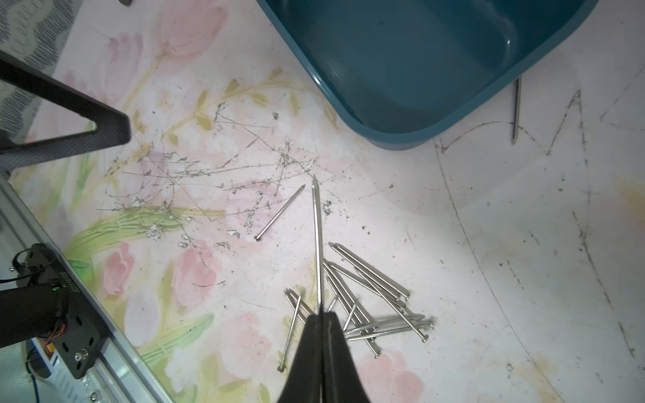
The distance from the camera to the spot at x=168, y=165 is 288 mm.
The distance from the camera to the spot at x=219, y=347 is 244 mm.
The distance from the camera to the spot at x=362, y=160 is 214 mm.
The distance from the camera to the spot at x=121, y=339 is 287 mm.
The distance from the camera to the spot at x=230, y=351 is 239 mm.
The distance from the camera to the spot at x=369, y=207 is 208 mm.
